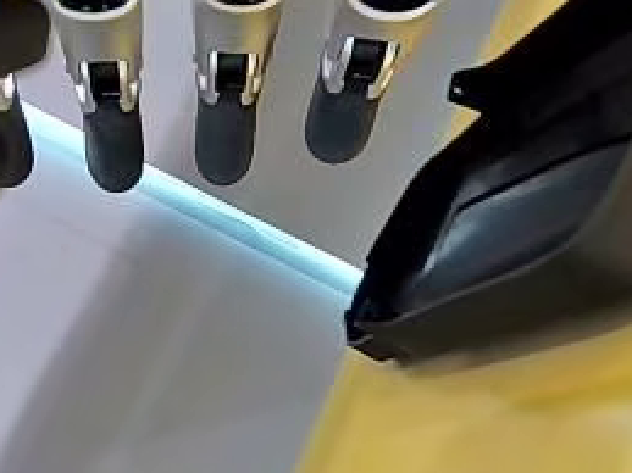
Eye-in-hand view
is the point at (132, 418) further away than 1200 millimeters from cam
No
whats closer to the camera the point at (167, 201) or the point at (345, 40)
The point at (345, 40)
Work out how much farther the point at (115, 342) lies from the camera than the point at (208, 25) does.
591 millimeters
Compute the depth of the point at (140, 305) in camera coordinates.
773 millimeters
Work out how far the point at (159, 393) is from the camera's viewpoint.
758 millimeters
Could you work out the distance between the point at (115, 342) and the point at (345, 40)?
648 millimeters
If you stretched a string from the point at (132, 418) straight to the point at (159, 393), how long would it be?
37 millimeters
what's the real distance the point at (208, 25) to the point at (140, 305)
639 millimeters
